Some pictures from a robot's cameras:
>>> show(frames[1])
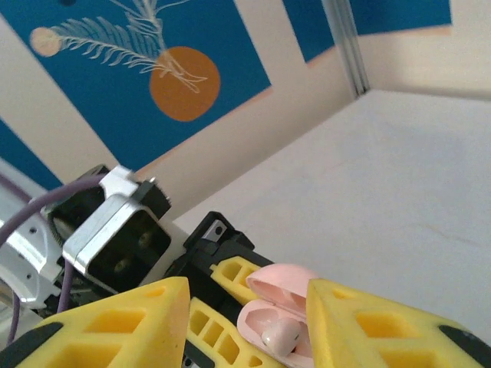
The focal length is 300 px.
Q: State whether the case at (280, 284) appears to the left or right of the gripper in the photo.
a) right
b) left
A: a) right
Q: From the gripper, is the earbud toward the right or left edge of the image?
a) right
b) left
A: a) right
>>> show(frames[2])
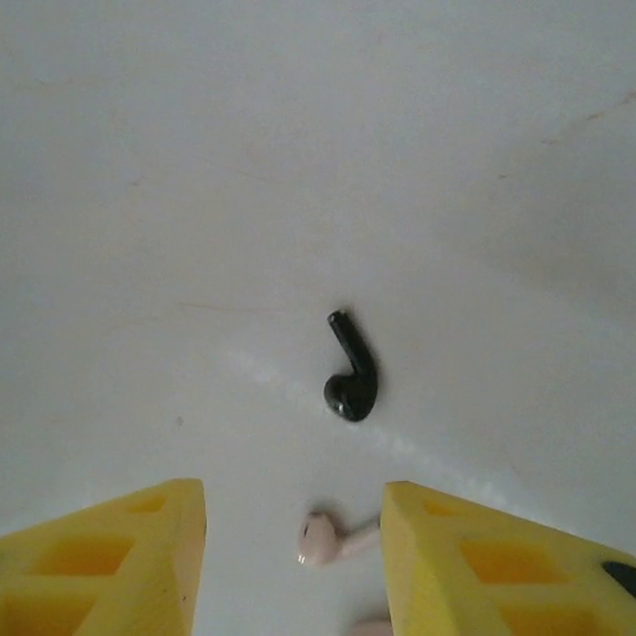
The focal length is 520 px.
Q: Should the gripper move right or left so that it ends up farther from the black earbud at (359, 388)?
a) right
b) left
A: b) left
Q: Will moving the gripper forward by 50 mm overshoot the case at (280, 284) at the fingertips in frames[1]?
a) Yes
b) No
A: a) Yes
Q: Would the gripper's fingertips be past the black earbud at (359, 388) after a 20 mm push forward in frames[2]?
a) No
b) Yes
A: a) No
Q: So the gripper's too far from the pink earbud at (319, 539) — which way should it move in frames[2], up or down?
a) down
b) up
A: a) down
